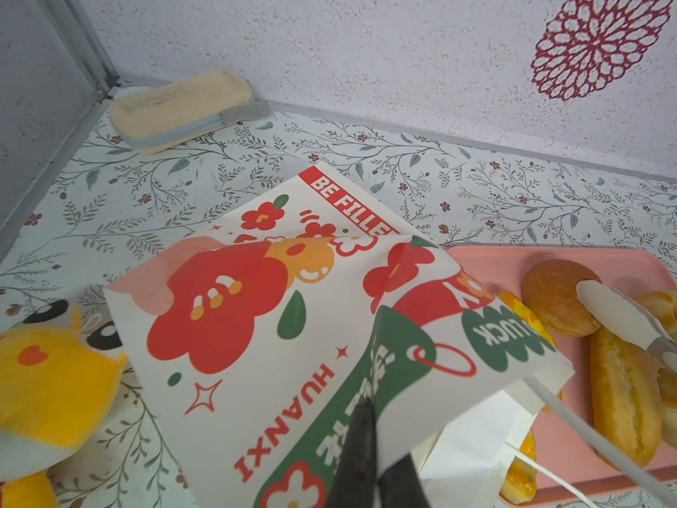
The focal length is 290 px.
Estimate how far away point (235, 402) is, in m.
0.119
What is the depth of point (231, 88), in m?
0.414
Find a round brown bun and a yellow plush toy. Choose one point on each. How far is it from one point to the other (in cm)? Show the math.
Round brown bun: at (553, 276), depth ≈ 35.7 cm
Yellow plush toy: at (58, 360), depth ≈ 20.7 cm
Gap across the image ≈ 45.4 cm
Depth gap = 35.7 - 20.7 = 15.0 cm
Straight-line distance = √(gap across the image² + depth gap²) = √(45.4² + 15.0²) = 47.8 cm
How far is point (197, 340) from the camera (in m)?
0.139
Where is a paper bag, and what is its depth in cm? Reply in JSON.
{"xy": [306, 308], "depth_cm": 14.1}
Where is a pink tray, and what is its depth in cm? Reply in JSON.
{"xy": [627, 269], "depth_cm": 45.0}
